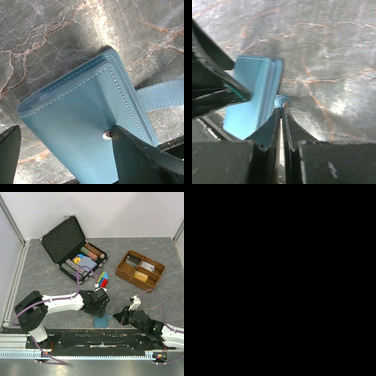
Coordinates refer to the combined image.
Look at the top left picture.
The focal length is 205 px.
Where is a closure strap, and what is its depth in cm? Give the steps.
Location: (167, 92)
Edge pixels: (174, 79), (177, 106)
Apparent span = √((177 - 174)² + (106 - 79)²) = 27 px
Real span ≈ 2.0 cm
Distance from the camera = focal length · real span / apparent span = 205 · 2.0 / 27 = 15.2 cm
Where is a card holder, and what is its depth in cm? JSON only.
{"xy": [78, 128], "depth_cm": 14.1}
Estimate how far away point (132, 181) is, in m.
0.104
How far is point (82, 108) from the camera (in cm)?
13.3
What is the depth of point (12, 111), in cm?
15.1
